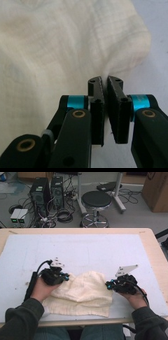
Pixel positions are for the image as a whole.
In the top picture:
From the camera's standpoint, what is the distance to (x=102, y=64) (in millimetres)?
120

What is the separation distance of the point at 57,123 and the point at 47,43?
0.115m

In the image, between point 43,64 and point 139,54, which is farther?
point 43,64

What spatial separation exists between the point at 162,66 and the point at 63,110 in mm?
111

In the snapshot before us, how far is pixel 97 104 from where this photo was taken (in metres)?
0.077

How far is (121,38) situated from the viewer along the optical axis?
12.1cm

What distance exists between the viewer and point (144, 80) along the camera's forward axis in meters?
0.139

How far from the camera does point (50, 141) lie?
0.208ft

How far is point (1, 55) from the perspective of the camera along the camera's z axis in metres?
0.164

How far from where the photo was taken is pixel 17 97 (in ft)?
0.443

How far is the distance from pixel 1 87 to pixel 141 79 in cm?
12.7

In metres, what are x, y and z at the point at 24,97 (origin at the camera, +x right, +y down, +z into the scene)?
(-0.052, 0.011, 0.135)

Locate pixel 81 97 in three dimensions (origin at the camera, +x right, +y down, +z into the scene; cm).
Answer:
(-0.1, 0.7, 8.7)

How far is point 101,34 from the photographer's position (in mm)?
129

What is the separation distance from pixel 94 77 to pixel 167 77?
0.078 meters

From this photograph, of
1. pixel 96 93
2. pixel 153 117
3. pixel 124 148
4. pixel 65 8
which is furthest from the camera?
pixel 65 8

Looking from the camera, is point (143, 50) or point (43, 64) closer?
point (143, 50)
